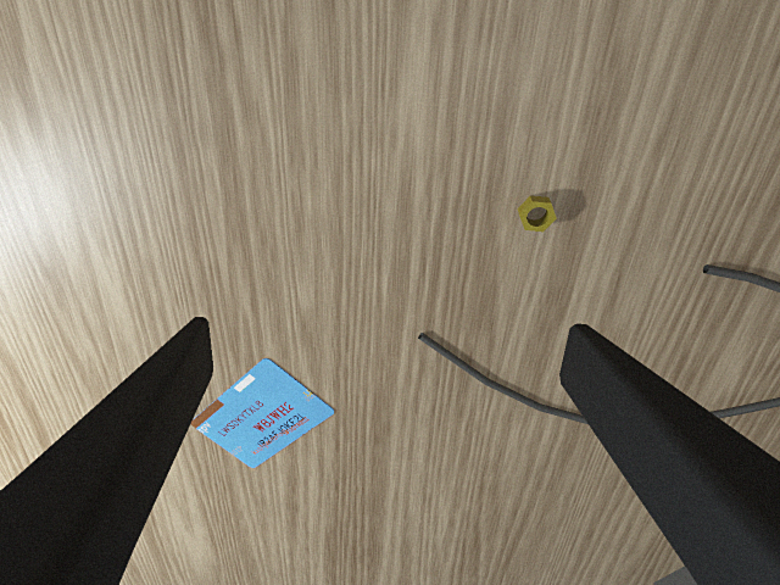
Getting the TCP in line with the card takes 6 cm to the left and 13 cm down.
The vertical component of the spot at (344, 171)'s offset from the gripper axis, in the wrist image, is 2 cm up.
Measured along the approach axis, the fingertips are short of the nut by 10 cm.
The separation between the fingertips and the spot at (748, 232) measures 18 cm.
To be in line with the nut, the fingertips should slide 7 cm to the right.
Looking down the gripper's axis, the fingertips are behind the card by 14 cm.
